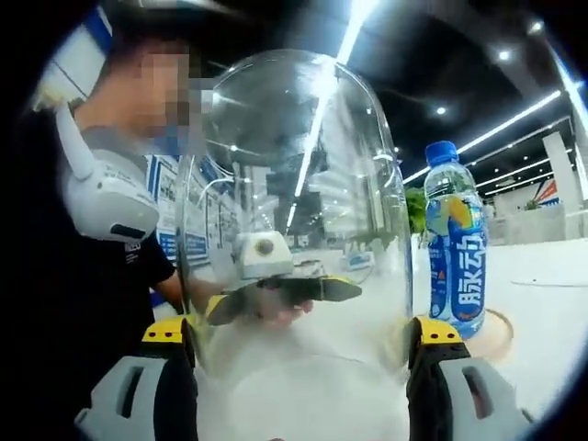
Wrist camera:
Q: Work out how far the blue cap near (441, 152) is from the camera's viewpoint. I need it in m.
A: ~0.156 metres
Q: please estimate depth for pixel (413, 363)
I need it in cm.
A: ~6.4 centimetres
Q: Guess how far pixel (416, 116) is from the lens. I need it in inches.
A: ~94.0 inches
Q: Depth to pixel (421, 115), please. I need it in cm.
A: ~233.3 centimetres
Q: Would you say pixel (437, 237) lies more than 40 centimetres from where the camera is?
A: no
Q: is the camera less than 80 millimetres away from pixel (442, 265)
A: no
